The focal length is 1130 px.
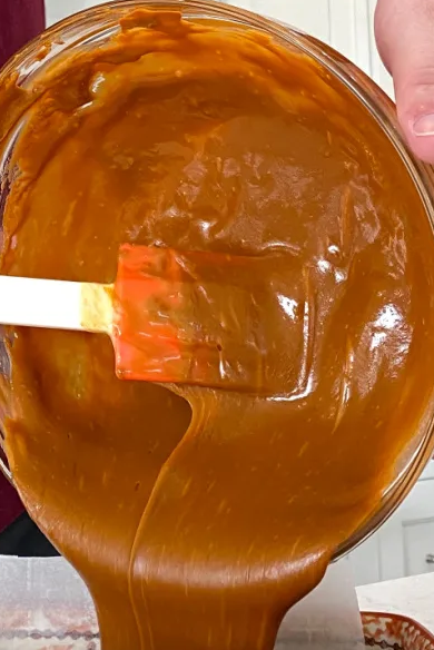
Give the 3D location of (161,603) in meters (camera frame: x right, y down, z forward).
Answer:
(-0.02, 0.09, 0.38)

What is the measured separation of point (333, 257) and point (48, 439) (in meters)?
0.12

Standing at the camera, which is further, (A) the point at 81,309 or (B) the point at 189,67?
(B) the point at 189,67

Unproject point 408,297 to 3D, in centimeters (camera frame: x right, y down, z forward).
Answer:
(7, -1, 40)

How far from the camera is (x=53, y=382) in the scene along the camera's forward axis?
16.7 inches

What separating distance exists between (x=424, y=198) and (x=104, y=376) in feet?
0.44

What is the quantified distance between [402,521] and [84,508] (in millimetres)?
1552

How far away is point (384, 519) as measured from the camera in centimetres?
41

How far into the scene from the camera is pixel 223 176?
0.43 meters

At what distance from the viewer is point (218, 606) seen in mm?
382

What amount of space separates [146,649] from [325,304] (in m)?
0.14

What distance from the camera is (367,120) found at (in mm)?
412

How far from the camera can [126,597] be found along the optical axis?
388 millimetres

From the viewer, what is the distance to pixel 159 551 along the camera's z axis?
38 cm

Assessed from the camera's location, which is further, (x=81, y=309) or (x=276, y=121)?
(x=276, y=121)

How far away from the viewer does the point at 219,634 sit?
38cm

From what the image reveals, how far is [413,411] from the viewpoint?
399mm

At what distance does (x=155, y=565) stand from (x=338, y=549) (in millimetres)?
63

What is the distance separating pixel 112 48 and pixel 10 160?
2.3 inches

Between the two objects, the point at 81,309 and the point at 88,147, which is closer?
the point at 81,309

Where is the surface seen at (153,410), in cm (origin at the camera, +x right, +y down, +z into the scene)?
(-2, 3, 43)
